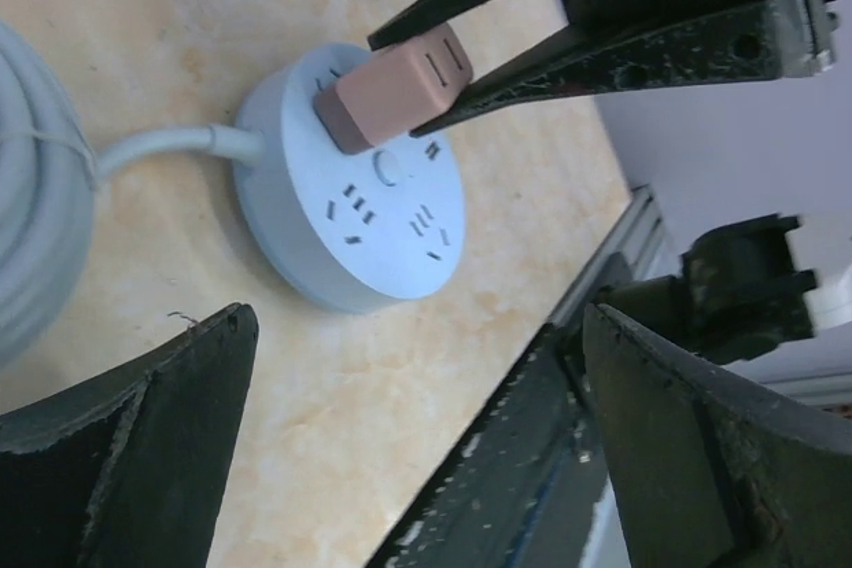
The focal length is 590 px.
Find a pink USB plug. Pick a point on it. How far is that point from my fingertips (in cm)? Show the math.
Where the fingertips would meet: pixel (417, 316), depth ~ 14.9 cm
Pink USB plug: pixel (401, 88), depth ~ 19.7 cm
Forward = object depth - fingertip depth = 19.7 - 14.9 = 4.8 cm
Right of the fingertips ~ -0.5 cm
Down from the fingertips ~ -6.9 cm
Distance = sqrt(forward**2 + right**2 + down**2) = sqrt(4.8**2 + (-0.5)**2 + (-6.9)**2) = 8.4 cm
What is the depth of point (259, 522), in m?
0.202
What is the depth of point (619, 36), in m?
0.183
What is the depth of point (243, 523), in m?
0.197
